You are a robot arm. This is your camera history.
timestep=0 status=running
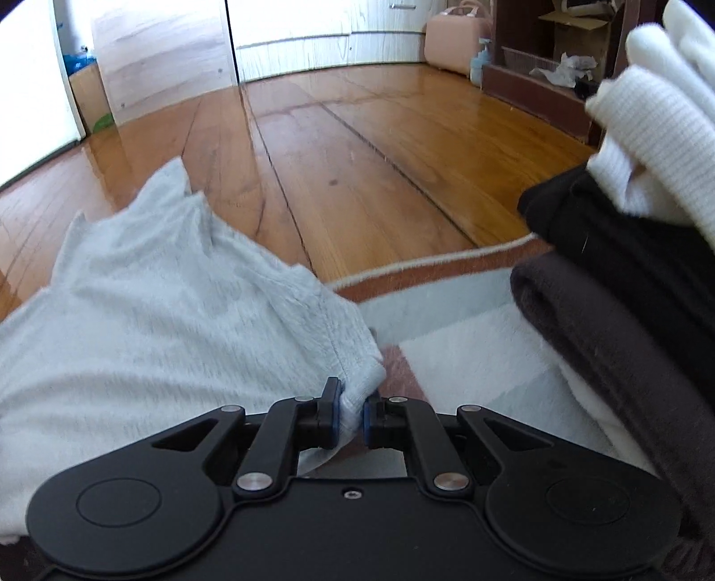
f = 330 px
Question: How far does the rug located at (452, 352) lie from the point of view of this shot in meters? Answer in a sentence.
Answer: That's 0.197 m.

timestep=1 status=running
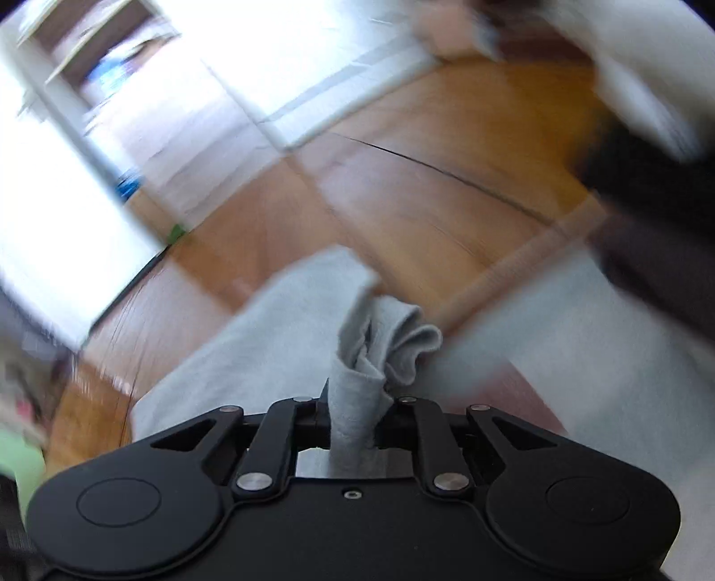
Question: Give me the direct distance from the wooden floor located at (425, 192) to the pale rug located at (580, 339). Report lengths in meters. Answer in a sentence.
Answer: I'd say 0.242 m.

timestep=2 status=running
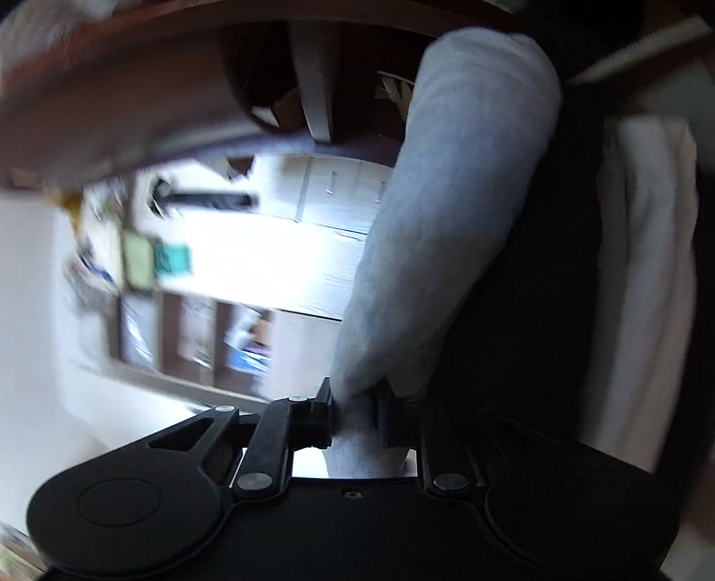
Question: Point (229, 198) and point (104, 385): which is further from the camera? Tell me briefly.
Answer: Point (104, 385), by depth.

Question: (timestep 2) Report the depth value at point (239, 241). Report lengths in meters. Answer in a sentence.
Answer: That's 1.301 m.

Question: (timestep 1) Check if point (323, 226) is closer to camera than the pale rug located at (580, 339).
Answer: no

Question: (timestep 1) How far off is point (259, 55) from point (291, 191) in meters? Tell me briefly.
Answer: Roughly 0.638 m in a straight line.

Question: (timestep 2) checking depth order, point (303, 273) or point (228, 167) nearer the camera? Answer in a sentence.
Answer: That's point (228, 167).

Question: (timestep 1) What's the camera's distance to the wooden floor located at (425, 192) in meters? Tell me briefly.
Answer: 0.333 m, roughly.

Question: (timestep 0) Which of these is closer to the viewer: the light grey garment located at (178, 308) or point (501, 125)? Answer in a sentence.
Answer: The light grey garment located at (178, 308) is closer to the camera.

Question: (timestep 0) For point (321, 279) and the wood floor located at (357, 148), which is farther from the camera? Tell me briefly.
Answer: Looks like the wood floor located at (357, 148).

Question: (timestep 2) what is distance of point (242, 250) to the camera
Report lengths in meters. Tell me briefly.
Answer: About 1.315 m from the camera.

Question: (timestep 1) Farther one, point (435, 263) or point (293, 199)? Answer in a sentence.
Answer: Point (293, 199) is deeper.

